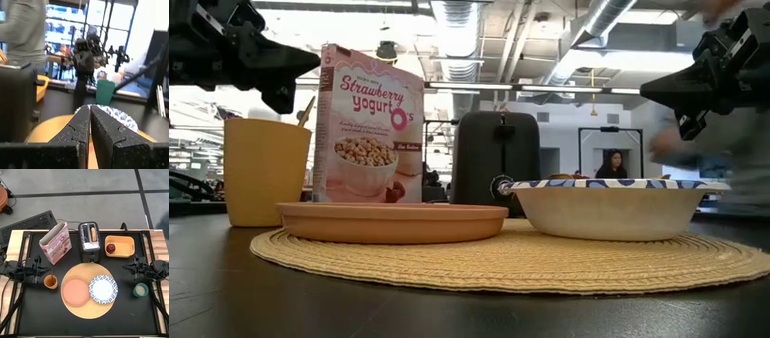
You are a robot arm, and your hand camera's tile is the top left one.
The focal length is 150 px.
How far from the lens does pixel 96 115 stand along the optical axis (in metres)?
0.087

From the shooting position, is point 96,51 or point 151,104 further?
point 151,104

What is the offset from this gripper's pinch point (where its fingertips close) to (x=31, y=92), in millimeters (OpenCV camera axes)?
(-122, -3, 221)

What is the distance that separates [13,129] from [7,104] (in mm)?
58

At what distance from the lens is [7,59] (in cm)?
36.0

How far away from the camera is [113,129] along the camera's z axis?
0.070 metres

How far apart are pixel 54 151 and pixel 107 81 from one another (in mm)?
646

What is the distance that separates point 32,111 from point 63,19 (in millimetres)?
4251

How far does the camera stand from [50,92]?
0.711 metres

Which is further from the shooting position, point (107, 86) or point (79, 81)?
point (79, 81)

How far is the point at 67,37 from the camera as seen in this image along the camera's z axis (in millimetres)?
4232

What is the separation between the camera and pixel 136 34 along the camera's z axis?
3.820m

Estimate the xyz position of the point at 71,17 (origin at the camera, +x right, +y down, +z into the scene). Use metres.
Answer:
(-0.356, -1.817, 4.126)

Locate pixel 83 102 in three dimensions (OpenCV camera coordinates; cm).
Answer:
(-0.6, 7.8, 65.9)

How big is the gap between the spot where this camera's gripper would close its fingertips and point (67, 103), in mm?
521

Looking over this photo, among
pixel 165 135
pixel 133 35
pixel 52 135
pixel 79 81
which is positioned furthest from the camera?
pixel 133 35

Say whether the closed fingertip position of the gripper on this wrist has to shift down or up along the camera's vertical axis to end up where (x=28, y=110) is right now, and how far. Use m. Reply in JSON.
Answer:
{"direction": "down", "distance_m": 0.039}

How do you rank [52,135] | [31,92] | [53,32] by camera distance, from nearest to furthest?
[31,92] < [52,135] < [53,32]

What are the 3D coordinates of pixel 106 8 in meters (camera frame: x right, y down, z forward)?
(0.548, -1.935, 3.899)

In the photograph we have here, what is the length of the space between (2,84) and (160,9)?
4.204 m

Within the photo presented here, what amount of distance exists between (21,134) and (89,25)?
4.116 meters

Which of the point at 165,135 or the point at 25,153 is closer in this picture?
the point at 25,153

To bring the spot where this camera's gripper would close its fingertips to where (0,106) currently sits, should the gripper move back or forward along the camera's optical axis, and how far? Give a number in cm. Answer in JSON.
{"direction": "forward", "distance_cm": 17.8}

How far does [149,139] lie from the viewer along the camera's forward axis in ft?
1.517

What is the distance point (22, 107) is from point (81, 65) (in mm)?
309

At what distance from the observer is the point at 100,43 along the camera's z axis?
0.655 metres

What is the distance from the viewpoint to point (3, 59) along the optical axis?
0.345 metres
